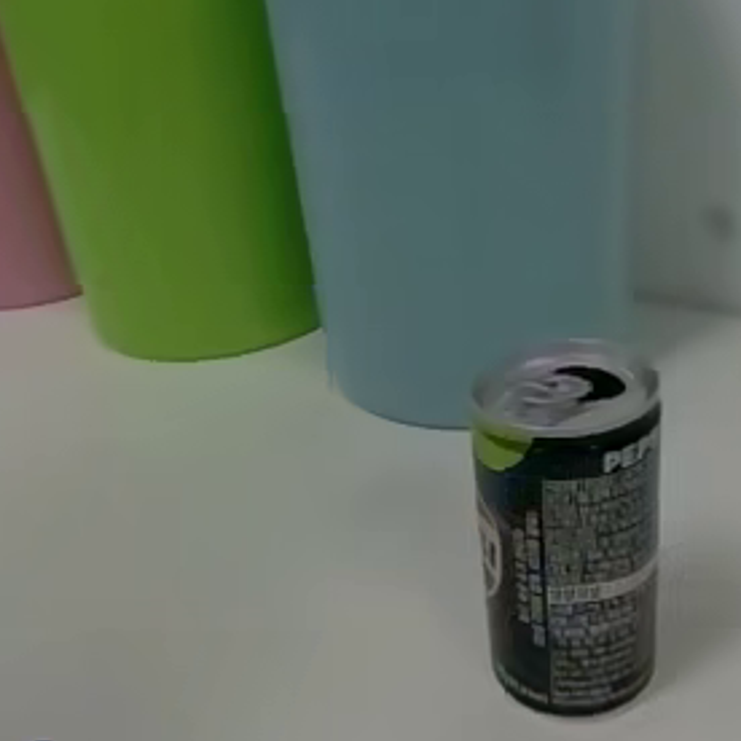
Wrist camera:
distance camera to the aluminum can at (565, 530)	28 cm
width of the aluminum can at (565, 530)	5 cm
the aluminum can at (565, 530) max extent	11 cm
